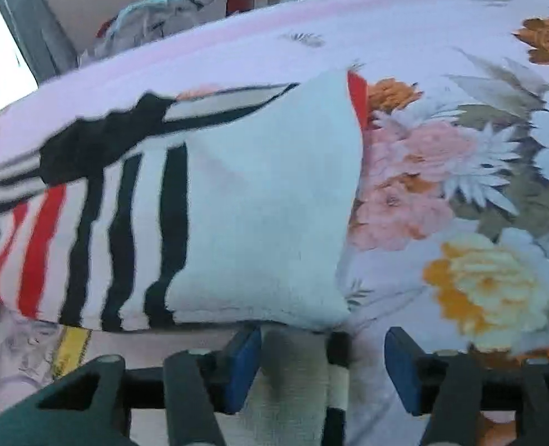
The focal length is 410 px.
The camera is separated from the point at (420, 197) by 8 inches.
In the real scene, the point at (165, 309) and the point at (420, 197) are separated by 6 inches, point to point.
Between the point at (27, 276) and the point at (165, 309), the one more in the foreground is the point at (165, 309).
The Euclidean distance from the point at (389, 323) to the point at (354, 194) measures 3 inches.
